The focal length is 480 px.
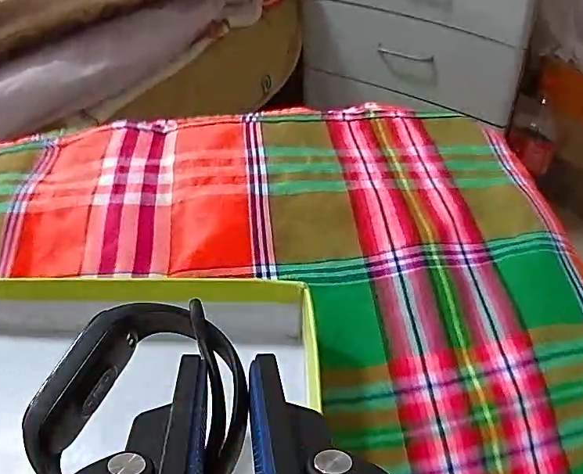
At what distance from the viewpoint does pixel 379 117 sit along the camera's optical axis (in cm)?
31.3

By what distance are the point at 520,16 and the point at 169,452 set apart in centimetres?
74.6

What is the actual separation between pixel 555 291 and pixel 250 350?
5.94 inches

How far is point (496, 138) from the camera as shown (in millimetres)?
306

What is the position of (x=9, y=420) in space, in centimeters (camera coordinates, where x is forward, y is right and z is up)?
(16.1, -11.2, -7.5)

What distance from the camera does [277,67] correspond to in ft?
2.71

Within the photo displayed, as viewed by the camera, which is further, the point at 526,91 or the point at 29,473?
the point at 526,91

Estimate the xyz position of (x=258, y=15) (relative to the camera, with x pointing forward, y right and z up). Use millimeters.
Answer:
(753, -46, 374)

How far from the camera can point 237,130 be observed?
29.0 cm

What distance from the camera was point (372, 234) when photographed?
0.24 m

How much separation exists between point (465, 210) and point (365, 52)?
611 millimetres

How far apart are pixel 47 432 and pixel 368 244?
0.557ft

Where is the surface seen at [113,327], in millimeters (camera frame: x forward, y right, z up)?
(124, -48, -25)

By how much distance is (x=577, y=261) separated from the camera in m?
0.23

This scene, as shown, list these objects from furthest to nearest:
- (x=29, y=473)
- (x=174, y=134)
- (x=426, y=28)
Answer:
(x=426, y=28)
(x=174, y=134)
(x=29, y=473)

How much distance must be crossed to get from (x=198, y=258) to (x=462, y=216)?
0.14 meters

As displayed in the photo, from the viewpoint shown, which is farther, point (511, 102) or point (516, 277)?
point (511, 102)

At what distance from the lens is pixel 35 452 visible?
0.10 metres

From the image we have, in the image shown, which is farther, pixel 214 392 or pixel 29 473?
pixel 29 473

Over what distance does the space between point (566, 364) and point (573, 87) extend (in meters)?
0.85

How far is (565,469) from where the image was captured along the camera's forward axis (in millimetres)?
153

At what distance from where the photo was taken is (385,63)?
30.59 inches

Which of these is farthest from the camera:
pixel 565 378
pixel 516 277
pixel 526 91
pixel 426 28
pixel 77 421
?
pixel 526 91
